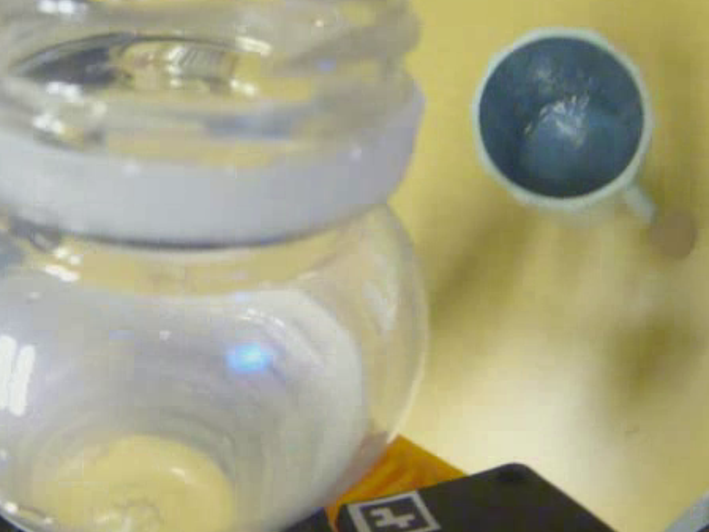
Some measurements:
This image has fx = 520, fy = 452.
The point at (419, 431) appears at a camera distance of 33cm.
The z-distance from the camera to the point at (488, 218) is 32cm.
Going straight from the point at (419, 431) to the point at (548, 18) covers 31cm.
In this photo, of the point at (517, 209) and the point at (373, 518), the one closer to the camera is the point at (373, 518).
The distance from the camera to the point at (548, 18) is 29cm.
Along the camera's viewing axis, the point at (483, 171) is 32cm out.
